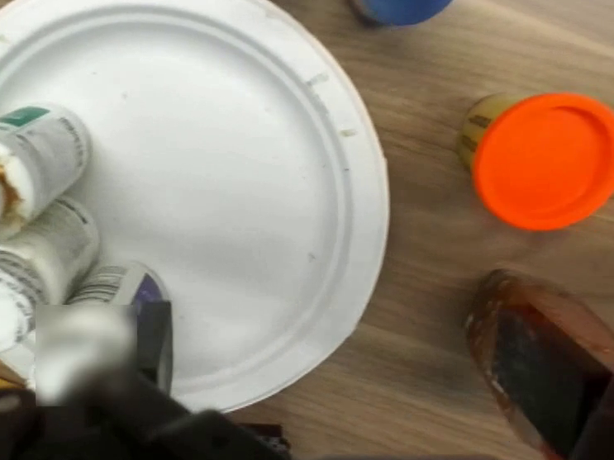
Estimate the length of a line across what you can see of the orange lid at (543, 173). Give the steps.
Real span ≈ 4.9 cm
Edges: (542, 94), (545, 230)
Apparent span = √((545 - 542)² + (230 - 94)²) = 136 px
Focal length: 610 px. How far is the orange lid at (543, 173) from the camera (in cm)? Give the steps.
Depth = focal length · real span / apparent span = 610 · 4.9 / 136 = 22.0 cm
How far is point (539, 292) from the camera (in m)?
0.28
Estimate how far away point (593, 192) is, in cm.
21.3
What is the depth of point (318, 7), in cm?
26.0
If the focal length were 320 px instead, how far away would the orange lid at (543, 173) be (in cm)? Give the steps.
Depth = focal length · real span / apparent span = 320 · 4.9 / 136 = 11.5 cm
